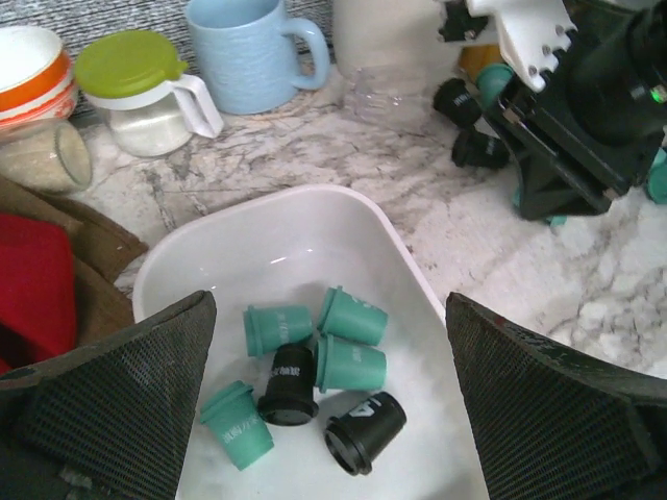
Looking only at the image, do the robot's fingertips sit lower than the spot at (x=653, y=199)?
yes

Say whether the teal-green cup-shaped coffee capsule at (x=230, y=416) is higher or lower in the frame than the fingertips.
lower

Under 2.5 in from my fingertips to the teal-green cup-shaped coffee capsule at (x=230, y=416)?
no

